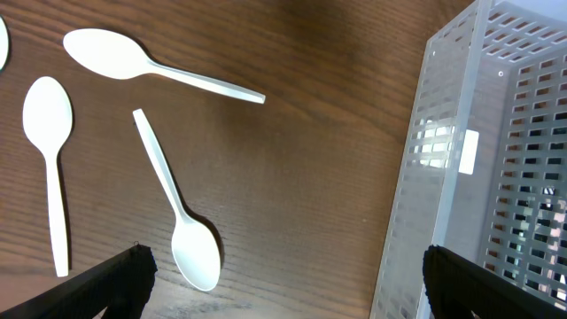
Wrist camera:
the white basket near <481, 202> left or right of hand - Right.
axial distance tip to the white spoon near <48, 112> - 16.6 cm.
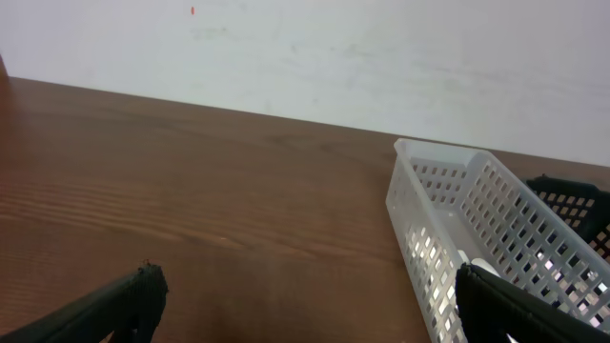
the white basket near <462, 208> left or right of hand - Right.
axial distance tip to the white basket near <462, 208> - 28.5 cm.
